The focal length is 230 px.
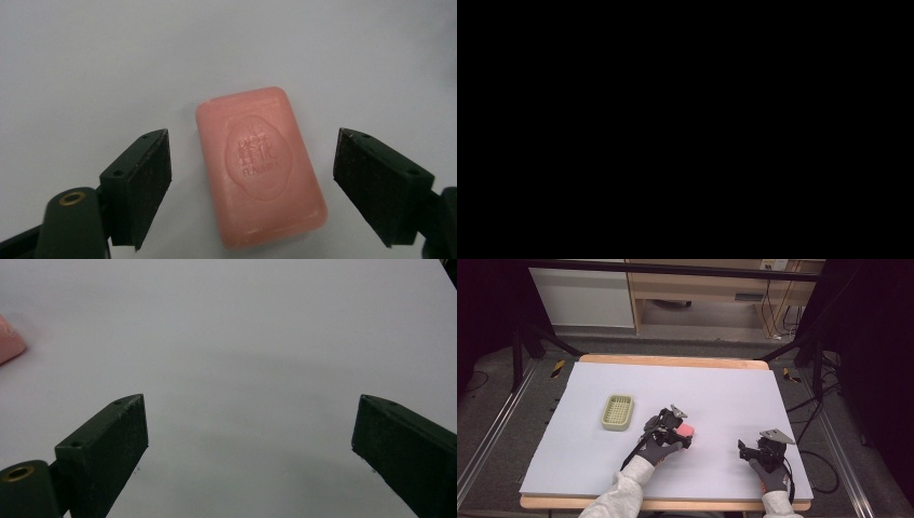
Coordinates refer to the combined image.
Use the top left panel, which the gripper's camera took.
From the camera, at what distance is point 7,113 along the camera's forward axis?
0.155 metres

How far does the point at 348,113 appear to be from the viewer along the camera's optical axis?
154mm

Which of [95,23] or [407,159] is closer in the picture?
[407,159]

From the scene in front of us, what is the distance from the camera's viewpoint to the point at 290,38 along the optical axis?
175mm

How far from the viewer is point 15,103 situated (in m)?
0.158

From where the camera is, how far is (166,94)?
0.160 m

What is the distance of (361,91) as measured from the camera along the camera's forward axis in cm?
16.0

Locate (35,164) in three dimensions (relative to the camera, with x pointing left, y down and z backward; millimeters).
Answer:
(120, 22, -144)

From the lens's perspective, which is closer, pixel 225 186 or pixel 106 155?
pixel 225 186

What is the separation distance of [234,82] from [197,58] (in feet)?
0.109

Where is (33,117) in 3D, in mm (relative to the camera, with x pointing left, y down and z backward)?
(130, -8, -155)

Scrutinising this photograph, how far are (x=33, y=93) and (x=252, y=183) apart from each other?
162mm

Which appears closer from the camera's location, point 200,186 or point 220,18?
point 200,186

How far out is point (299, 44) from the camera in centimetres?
17.3

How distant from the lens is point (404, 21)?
180 millimetres

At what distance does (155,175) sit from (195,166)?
60 millimetres

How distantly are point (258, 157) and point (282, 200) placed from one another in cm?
2.4
